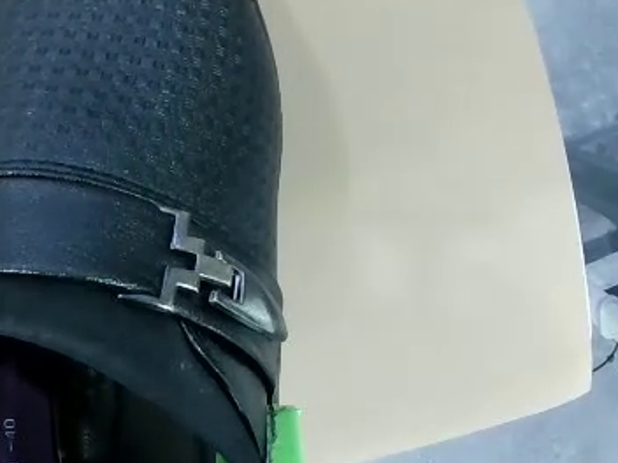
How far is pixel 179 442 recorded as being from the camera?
14.1 cm

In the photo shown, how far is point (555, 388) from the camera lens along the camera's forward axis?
40.9cm

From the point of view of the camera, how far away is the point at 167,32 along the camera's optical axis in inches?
5.24

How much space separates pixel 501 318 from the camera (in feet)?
1.297

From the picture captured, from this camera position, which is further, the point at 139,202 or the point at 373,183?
the point at 373,183

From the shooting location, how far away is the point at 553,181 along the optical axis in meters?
0.376

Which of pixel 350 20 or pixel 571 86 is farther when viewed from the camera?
pixel 571 86

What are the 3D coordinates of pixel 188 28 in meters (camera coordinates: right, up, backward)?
(-0.026, 0.046, -0.137)

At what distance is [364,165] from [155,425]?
0.252 meters

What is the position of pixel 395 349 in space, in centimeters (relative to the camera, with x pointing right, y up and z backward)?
(5.6, -7.4, -39.7)

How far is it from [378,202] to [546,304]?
0.435 ft

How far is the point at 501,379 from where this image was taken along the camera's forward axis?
0.405 metres

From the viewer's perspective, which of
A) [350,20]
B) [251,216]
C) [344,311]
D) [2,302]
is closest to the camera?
[2,302]

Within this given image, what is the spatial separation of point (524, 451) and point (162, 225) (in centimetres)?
150.7

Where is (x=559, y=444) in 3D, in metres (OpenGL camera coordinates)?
(0.625, -0.507, -1.416)

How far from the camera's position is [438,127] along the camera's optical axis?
1.200 ft

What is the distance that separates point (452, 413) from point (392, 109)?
0.202m

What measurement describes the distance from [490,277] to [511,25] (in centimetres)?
15.4

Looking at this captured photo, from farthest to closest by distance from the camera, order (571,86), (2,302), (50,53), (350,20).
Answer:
(571,86) > (350,20) > (50,53) > (2,302)

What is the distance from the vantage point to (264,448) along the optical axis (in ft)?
0.397

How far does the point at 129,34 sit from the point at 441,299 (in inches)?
11.85

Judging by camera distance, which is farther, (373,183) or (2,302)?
(373,183)

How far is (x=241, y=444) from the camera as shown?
0.374 feet
